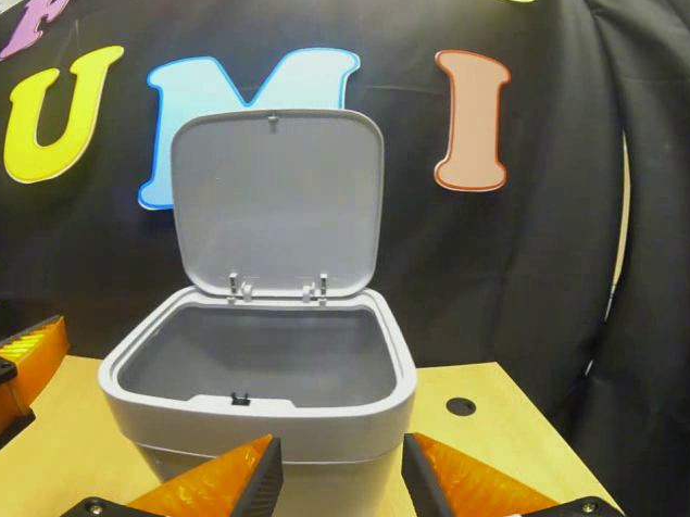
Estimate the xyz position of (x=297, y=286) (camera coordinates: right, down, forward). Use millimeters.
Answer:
(-47, 30, 334)

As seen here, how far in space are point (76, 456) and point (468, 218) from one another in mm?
786

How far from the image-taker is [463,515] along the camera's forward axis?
0.067 metres

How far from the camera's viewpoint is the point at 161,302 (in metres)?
0.555

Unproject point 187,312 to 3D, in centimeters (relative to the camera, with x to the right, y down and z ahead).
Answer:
(-15.6, 5.7, 31.2)

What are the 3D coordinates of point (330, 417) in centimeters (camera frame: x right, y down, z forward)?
(-0.7, 8.7, 15.1)

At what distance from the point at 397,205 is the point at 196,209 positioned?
13.59 inches

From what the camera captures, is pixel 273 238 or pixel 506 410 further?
pixel 506 410

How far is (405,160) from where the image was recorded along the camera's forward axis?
0.539 metres

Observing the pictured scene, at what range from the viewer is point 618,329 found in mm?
537

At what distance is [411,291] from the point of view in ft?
1.992

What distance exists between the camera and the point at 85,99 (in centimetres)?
43.0

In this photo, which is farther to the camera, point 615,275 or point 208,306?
point 615,275

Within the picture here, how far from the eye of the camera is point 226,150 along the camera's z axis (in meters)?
0.278

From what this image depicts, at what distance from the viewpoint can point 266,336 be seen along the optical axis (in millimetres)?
346

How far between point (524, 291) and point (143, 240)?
71.9cm

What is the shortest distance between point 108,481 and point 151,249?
42.8 centimetres

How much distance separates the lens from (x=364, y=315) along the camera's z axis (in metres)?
0.321

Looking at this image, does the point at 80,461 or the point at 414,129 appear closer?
the point at 80,461

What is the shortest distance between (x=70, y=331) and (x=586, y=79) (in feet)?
4.105

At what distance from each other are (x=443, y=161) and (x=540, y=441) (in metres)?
0.545
